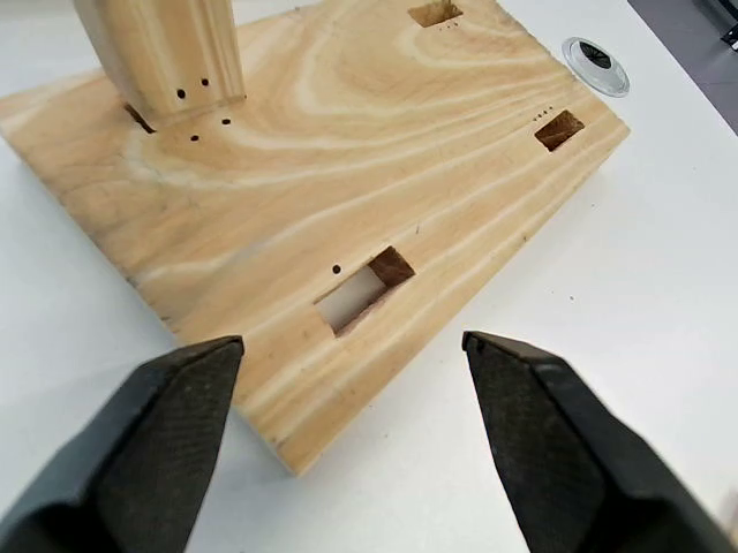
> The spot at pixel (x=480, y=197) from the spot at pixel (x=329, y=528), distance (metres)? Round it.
About 0.15 m.
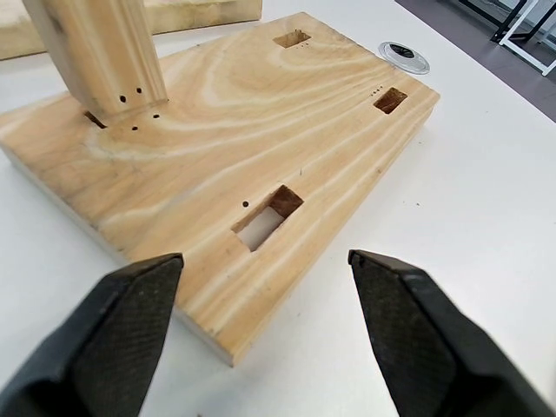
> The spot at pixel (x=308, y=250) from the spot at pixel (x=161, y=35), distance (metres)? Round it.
About 0.27 m.
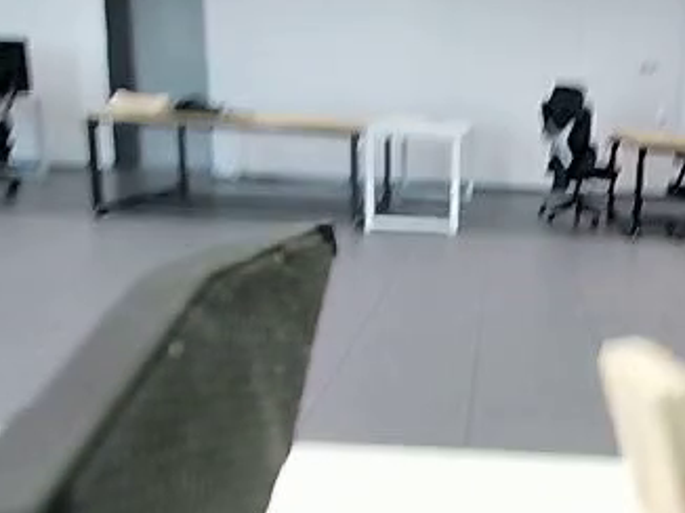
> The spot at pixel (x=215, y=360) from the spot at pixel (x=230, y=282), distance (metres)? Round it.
About 0.01 m.
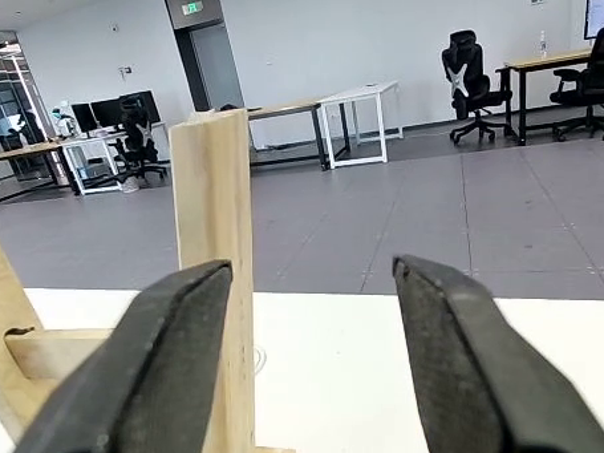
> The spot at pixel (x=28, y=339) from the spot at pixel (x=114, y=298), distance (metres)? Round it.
About 0.38 m.
